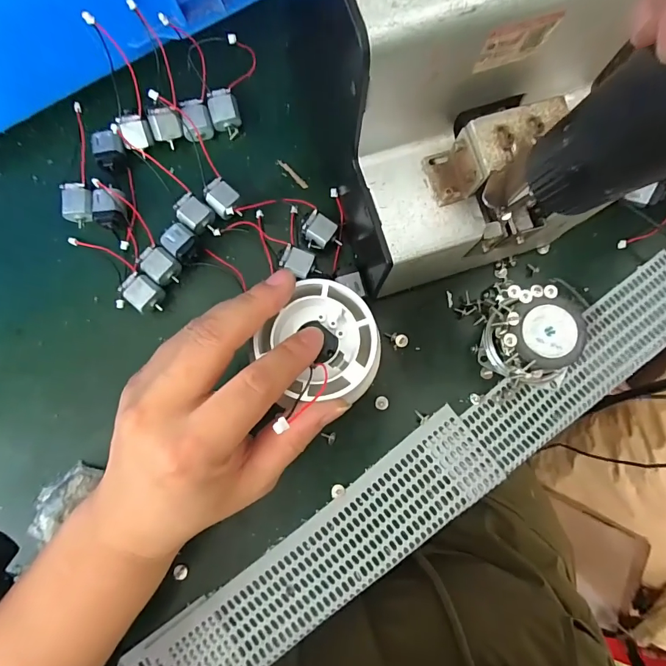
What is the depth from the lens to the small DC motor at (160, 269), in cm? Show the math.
Edges: (142, 252), (178, 282)
True size parallel to the image plane ≈ 3.0 cm
Apparent size = sqrt((178 - 142)^2 + (282 - 252)^2) = 47 px
Focal length ≈ 410 px
Depth = focal length * true size / apparent size = 410 * 3.0 / 47 = 26.2 cm
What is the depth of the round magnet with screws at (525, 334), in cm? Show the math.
Edges: (481, 334), (587, 334)
True size parallel to the image plane ≈ 6.4 cm
Apparent size = 587 - 481 = 106 px
Depth = focal length * true size / apparent size = 410 * 6.4 / 106 = 24.8 cm
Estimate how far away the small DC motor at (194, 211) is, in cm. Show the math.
Edges: (178, 200), (211, 224)
True size parallel to the image plane ≈ 2.7 cm
Apparent size = sqrt((211 - 178)^2 + (224 - 200)^2) = 41 px
Depth = focal length * true size / apparent size = 410 * 2.7 / 41 = 27.0 cm
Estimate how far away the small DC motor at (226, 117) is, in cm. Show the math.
Edges: (218, 89), (233, 139)
True size parallel to the image plane ≈ 3.6 cm
Apparent size = sqrt((233 - 218)^2 + (139 - 89)^2) = 52 px
Depth = focal length * true size / apparent size = 410 * 3.6 / 52 = 28.4 cm
